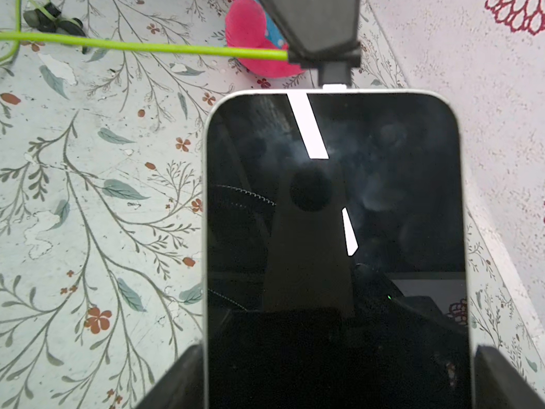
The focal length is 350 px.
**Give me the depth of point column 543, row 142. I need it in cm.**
46.8 centimetres, roughly.

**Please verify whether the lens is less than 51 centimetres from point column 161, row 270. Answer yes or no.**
Yes

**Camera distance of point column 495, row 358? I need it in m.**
Its depth is about 0.081 metres.

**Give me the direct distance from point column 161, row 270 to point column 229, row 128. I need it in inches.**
Straight line: 8.8 inches.

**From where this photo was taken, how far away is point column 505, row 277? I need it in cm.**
Roughly 51.4 centimetres.

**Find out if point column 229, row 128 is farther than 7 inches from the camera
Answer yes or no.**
No

